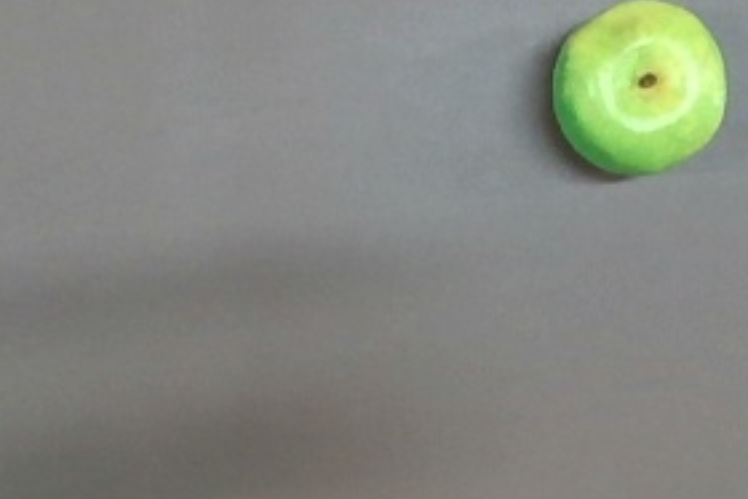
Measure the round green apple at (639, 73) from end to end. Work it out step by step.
Physical size: about 7.8 cm
Endpoints: (639, 1), (639, 172)
Size in pixels = 172 - 1 = 171 px
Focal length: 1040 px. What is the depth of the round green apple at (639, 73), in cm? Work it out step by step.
Depth = focal length * physical size / size in pixels = 1040 * 7.8 / 171 = 47.4 cm
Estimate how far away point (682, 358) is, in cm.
54.0
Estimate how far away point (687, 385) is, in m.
0.542
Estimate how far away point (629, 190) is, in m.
0.532
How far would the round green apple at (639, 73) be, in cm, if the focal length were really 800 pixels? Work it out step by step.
Depth = focal length * physical size / size in pixels = 800 * 7.8 / 171 = 36.5 cm
